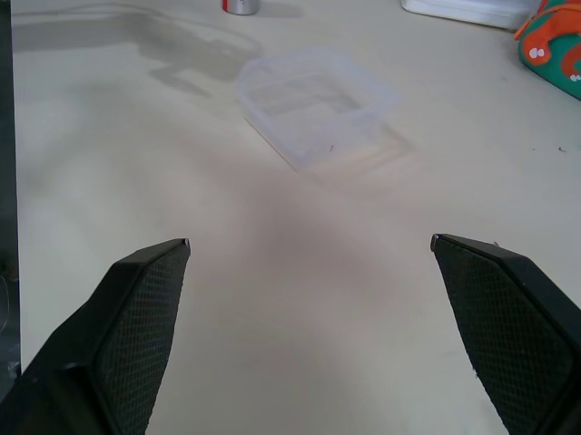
- How far away from the viewer does point (31, 109) sit?
1. 29 cm 2. 19 cm 3. 13 cm 4. 43 cm
- 1.
- How far off is point (524, 323) from point (194, 45)?
1. 78 cm 2. 40 cm
- 2.
- Estimate how far from the lens point (21, 273) is.
1. 19 cm 2. 11 cm
- 1.
- What distance is point (524, 323) from the camera at?
1. 4 cm 2. 7 cm 3. 10 cm 4. 17 cm
- 2.
- Which is nearer in depth, point (194, 45) or point (525, 402)?
1. point (525, 402) 2. point (194, 45)
- 1.
